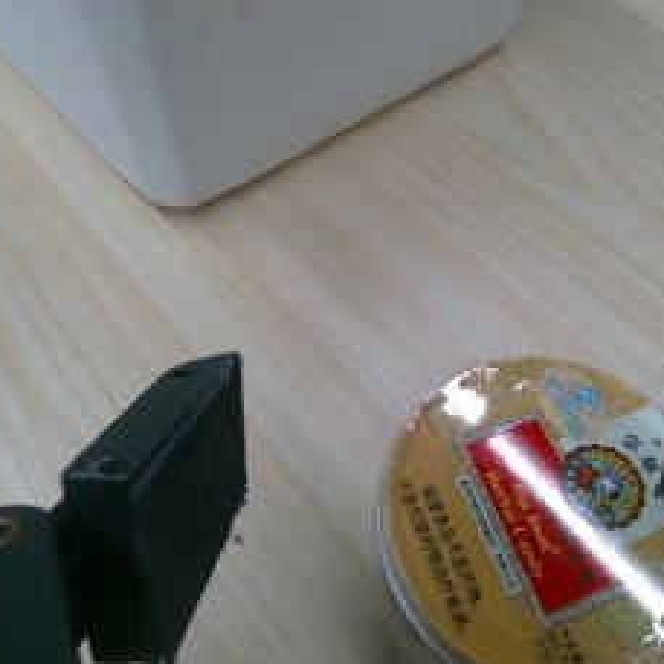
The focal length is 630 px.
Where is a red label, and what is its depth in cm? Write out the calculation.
Location: (514, 459)
Endpoints: (502, 431), (579, 600)
Span in the image = √((579 - 502)² + (600 - 431)²) = 186 px
Physical span ≈ 3.6 cm
Distance = focal length × physical span / span in the image = 630 × 3.6 / 186 = 12.2 cm
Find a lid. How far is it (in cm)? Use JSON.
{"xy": [555, 572], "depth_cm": 12.2}
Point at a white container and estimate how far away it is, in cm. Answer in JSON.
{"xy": [201, 85], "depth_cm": 15.6}
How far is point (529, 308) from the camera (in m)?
0.185
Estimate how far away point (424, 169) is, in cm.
20.9
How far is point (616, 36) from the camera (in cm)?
26.0
